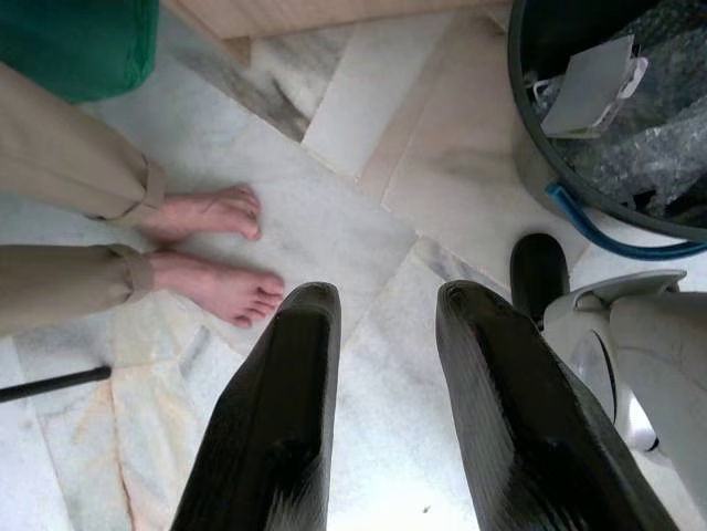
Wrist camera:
(1) I'm trying to figure out if the spot at (56, 493) or the spot at (344, 217) is closer to the camera. Which?
Solution: the spot at (344, 217)
(2) Is the spot at (447, 144) or is the spot at (111, 385) the farther one from the camera?
Solution: the spot at (111, 385)
(3) which one closer to camera, the spot at (71, 443) or the spot at (119, 284)?
Solution: the spot at (119, 284)
